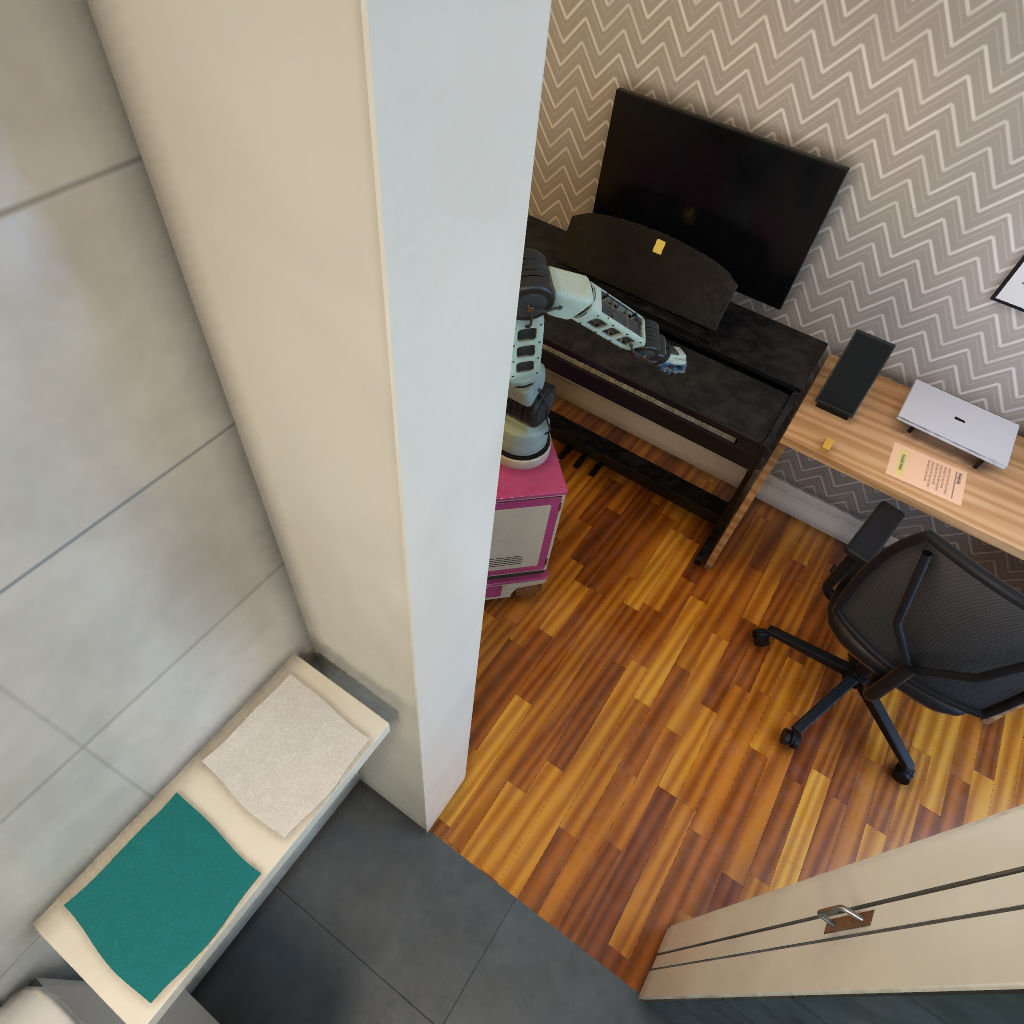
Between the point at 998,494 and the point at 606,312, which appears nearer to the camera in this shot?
the point at 606,312

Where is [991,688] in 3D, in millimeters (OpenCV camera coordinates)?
(1169, 430, 1593)

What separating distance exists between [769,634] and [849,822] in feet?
1.997

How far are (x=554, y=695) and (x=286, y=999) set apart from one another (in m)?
1.071

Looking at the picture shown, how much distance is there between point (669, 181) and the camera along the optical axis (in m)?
2.083

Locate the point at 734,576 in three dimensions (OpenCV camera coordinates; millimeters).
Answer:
(856, 248, 2512)

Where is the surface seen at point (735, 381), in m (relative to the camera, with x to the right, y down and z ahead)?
(0.698, -0.408, 2.040)

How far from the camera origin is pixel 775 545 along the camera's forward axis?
2.620 meters

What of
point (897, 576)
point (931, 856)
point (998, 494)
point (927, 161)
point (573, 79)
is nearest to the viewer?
point (931, 856)

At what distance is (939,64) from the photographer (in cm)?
158.4

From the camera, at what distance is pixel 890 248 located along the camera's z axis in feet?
6.224

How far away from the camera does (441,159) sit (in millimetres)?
432

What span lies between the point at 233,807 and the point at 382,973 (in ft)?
3.227

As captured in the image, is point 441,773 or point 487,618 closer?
point 441,773

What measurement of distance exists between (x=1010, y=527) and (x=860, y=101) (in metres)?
1.207

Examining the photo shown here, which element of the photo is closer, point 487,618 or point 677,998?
point 677,998

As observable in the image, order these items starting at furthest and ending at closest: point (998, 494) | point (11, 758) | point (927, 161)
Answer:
1. point (998, 494)
2. point (927, 161)
3. point (11, 758)

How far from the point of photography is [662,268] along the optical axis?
6.912 feet

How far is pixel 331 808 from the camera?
1.852 metres

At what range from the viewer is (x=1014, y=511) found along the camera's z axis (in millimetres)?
1817

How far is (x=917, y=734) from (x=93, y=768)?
236.6 cm

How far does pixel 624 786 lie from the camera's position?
2006 millimetres

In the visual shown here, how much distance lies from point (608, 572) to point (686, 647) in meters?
0.390
